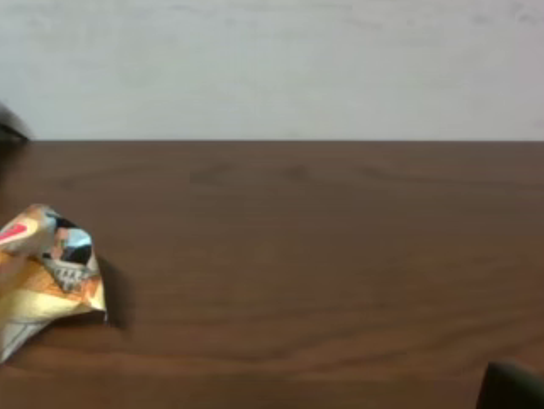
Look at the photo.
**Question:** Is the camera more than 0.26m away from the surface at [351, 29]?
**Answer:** Yes

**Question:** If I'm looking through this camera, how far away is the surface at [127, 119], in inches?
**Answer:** Approx. 23.0in

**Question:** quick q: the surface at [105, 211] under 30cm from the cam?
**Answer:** No

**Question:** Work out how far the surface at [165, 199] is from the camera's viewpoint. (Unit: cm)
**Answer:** Approx. 48.7cm

